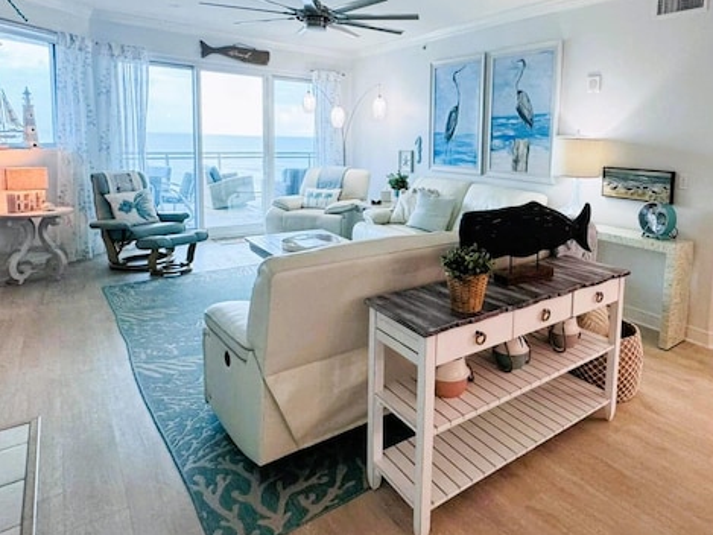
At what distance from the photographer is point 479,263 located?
1.92 meters

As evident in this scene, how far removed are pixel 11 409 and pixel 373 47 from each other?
6031 mm

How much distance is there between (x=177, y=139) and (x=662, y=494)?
22.0ft

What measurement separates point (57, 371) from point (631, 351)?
11.0 ft

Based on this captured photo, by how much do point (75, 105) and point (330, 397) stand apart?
5093 mm

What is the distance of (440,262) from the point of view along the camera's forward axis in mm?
2376

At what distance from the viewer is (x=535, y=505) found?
2.07 metres

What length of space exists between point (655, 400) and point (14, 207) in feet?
17.8

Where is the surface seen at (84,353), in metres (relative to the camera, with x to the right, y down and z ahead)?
(-1.77, 0.57, 3.65)

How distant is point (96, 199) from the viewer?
5603 mm

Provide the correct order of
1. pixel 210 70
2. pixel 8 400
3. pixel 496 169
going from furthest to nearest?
pixel 210 70 → pixel 496 169 → pixel 8 400

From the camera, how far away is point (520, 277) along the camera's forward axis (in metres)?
2.30

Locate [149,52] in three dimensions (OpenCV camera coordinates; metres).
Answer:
(-2.42, -2.53, 6.60)

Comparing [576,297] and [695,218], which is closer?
[576,297]

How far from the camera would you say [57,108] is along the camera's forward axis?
592 cm

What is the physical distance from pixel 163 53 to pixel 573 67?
4.77 meters

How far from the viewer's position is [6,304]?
4670mm

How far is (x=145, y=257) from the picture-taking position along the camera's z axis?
5989 millimetres

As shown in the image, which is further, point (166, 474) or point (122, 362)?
point (122, 362)

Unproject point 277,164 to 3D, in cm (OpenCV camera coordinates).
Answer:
(-111, -147, 782)

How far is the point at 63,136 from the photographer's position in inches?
232

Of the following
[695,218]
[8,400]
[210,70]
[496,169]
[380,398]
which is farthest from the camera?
[210,70]

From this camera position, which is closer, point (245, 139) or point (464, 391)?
point (464, 391)
